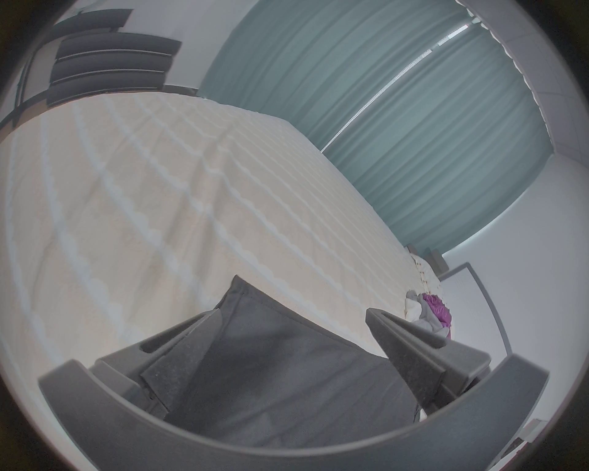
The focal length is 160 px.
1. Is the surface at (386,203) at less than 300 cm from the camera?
yes
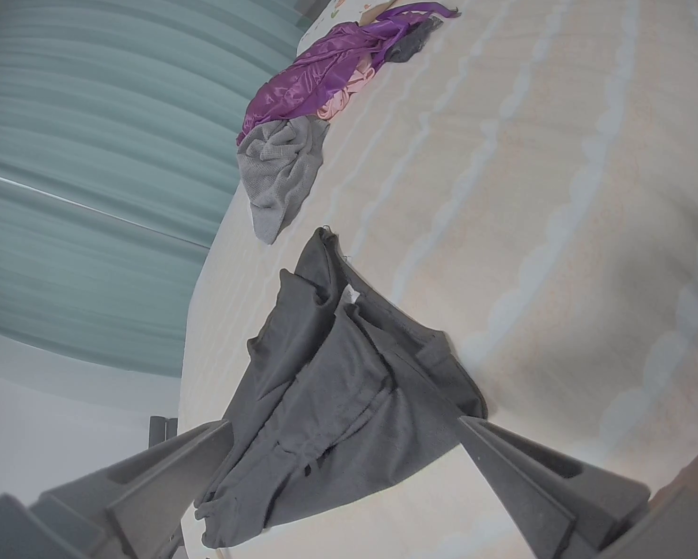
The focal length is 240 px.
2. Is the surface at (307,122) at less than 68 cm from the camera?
yes
